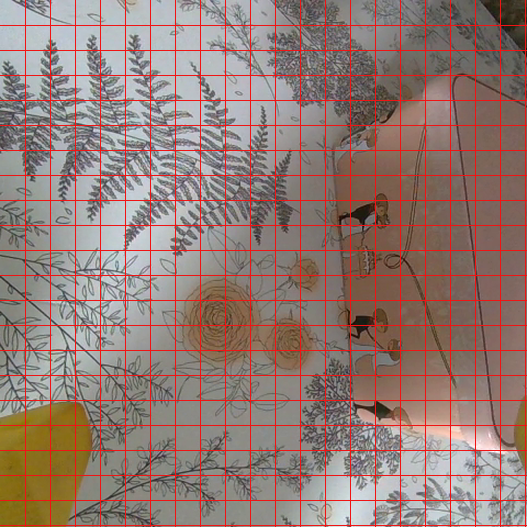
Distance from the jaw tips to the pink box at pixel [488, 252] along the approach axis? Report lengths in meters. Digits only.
0.109
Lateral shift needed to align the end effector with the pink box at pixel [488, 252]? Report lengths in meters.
0.087 right
